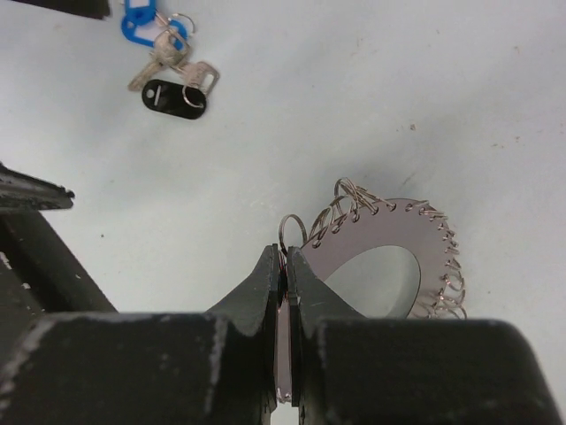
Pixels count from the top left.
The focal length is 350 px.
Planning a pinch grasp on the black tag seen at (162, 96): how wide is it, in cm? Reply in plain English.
To grasp the black tag seen at (162, 96), the gripper must open about 2.1 cm.
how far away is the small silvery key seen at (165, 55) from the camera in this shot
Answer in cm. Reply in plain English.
From the lens, the small silvery key seen at (165, 55) is about 24.1 cm away.
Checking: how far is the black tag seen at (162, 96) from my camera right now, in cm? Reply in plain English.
The estimated depth of the black tag seen at (162, 96) from the camera is 24.2 cm.
